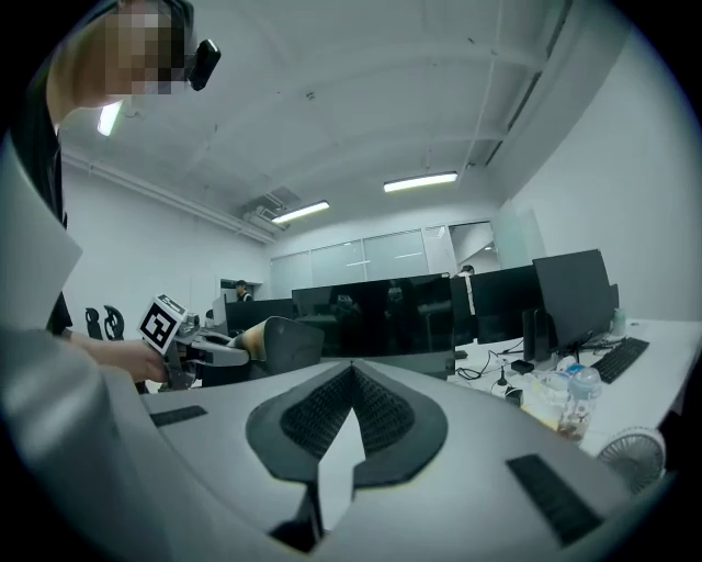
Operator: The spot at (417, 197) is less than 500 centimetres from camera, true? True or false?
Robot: True
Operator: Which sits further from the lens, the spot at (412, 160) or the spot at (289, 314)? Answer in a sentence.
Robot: Measured from the camera, the farther of the spot at (289, 314) and the spot at (412, 160) is the spot at (412, 160).
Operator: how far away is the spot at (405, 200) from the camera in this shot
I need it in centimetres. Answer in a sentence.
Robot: The photo places the spot at (405, 200) at a depth of 309 centimetres.
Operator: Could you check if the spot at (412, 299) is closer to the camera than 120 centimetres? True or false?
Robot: True
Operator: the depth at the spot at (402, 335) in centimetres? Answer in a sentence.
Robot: In camera coordinates, the spot at (402, 335) has a depth of 56 centimetres.
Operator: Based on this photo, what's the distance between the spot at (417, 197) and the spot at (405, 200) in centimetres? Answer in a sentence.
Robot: Measured in 3D, the distance from the spot at (417, 197) to the spot at (405, 200) is 26 centimetres.
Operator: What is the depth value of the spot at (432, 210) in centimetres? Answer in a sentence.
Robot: Looking through the camera, the spot at (432, 210) is about 292 centimetres away.
